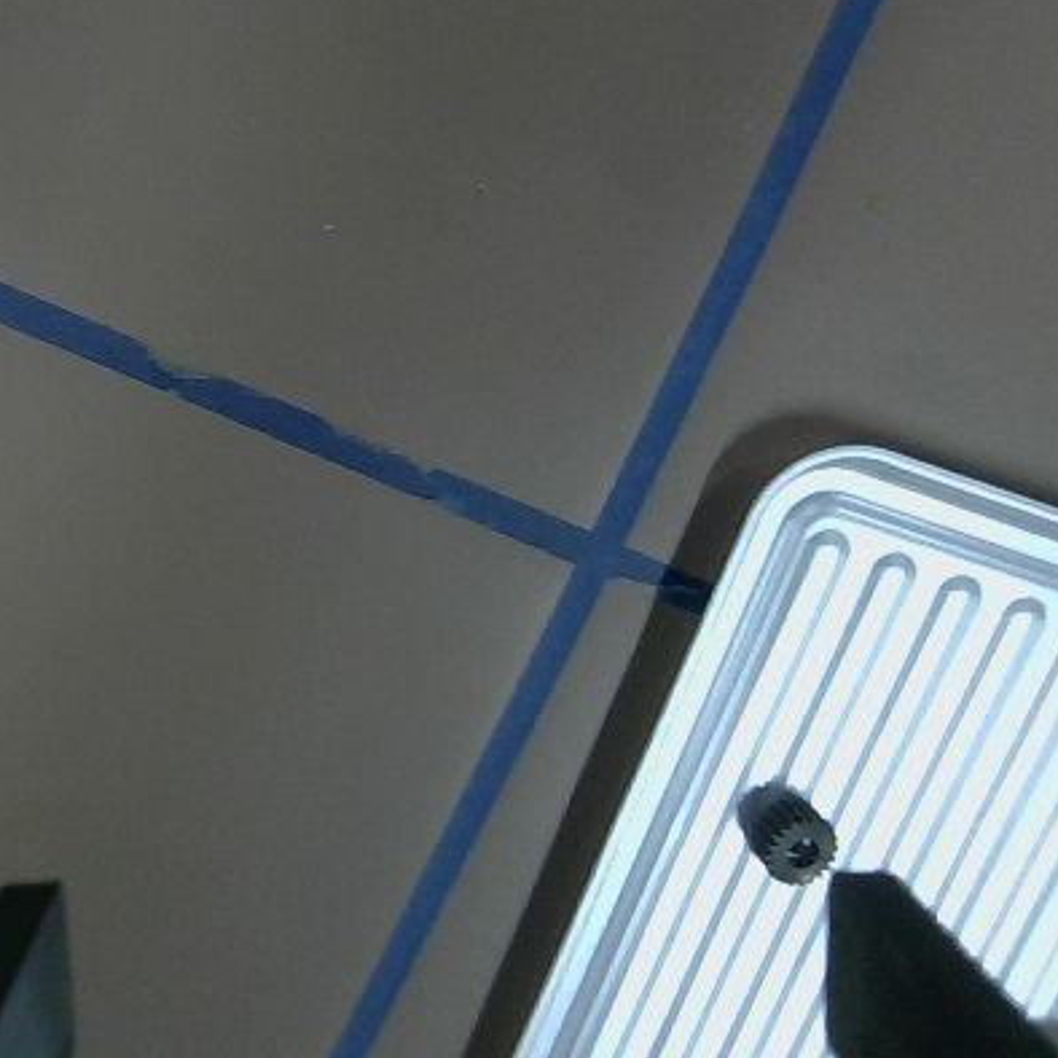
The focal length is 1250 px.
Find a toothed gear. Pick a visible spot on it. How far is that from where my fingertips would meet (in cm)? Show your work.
Where the fingertips would meet: at (438, 906), depth: about 16.0 cm
Toothed gear: at (793, 833), depth: about 34.7 cm
Ahead = object depth - fingertip depth = 34.7 - 16.0 = 18.7 cm
Right of the fingertips: about 11.2 cm
Down from the fingertips: about 4.7 cm
Total distance = sqrt(ahead^2 + right^2 + down^2) = sqrt(18.7^2 + 11.2^2 + 4.7^2) = 22.3 cm
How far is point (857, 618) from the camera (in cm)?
34.5
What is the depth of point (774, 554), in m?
0.34
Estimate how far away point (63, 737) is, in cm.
34.7
